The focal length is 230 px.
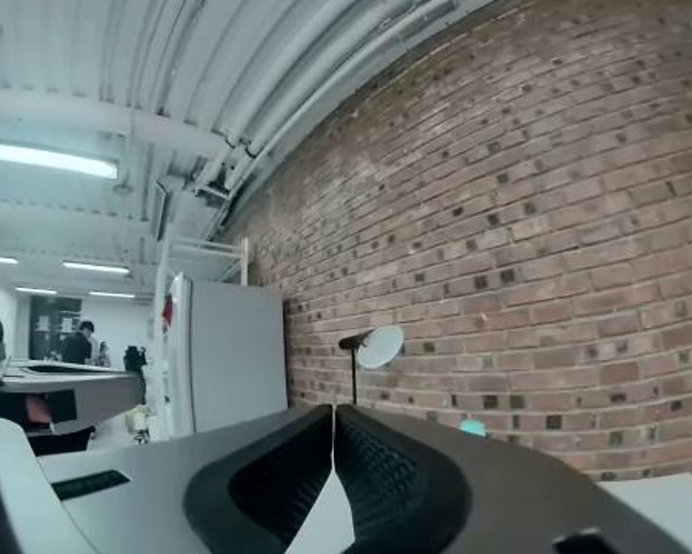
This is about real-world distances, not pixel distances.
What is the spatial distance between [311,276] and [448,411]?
87.0 cm

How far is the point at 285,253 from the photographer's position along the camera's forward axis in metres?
1.41

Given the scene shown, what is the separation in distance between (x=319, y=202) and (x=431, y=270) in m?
0.74

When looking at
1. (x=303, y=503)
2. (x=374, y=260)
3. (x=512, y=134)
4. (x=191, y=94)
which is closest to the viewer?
(x=303, y=503)

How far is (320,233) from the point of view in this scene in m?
1.18

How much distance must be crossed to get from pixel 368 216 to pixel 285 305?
724mm

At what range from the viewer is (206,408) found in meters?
0.82

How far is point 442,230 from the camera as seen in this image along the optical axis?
739mm

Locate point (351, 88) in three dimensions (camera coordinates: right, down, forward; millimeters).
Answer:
(35, -1101, 1157)

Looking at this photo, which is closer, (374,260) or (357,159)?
(374,260)

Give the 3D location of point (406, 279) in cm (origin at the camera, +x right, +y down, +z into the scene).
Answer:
(21.6, 0.8, 81.2)

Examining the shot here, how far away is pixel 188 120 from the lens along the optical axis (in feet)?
4.62

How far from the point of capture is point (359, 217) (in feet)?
3.32

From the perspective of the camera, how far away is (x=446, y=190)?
73.9cm

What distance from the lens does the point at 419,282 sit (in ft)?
2.55

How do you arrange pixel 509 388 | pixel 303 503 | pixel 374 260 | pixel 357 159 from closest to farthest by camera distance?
1. pixel 303 503
2. pixel 509 388
3. pixel 374 260
4. pixel 357 159

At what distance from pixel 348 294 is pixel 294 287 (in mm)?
420

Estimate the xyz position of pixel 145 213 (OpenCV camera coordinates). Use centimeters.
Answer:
(-250.9, -83.3, 233.1)

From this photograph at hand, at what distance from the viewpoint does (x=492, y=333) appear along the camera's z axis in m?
0.59

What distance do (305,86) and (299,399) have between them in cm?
167.7

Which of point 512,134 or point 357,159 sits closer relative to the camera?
point 512,134

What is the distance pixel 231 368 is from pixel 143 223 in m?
2.87

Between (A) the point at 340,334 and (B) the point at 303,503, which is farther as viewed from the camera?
(A) the point at 340,334
